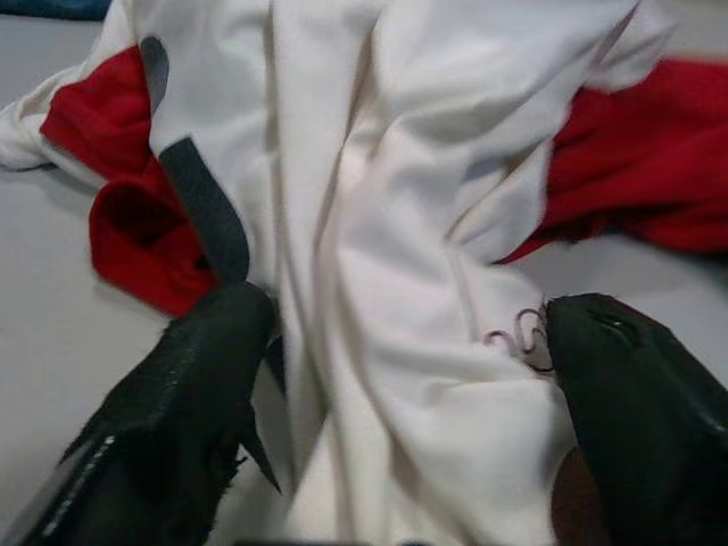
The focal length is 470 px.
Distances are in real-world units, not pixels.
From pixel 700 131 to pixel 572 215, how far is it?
8.0cm

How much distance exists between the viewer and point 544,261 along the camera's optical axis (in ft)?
0.556

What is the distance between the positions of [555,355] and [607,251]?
0.099 m

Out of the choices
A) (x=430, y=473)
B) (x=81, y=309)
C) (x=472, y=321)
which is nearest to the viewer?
(x=430, y=473)

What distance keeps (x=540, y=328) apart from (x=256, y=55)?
0.312 feet

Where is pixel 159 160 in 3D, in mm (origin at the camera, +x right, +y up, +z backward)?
(-53, 30, -120)

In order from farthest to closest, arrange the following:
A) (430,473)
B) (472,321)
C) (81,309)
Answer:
(81,309) > (472,321) > (430,473)

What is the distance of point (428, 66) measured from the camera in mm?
101

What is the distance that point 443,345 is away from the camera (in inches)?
3.31

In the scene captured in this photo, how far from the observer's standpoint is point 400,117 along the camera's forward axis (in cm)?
9.8

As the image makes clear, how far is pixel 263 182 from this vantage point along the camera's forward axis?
10.6cm

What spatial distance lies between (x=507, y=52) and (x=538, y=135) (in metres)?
0.021

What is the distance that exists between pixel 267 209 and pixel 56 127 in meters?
0.112

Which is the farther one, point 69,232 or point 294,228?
point 69,232

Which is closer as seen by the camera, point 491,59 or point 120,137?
point 491,59

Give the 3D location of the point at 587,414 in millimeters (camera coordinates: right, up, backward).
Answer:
(40, -25, -82)

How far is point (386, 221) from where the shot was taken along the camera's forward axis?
90 mm

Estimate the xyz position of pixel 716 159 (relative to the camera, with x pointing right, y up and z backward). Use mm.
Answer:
(133, 43, -171)

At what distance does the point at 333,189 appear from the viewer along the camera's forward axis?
3.86 inches

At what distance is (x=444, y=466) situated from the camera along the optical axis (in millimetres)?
76

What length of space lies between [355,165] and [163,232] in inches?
2.92

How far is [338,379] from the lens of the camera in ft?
0.271
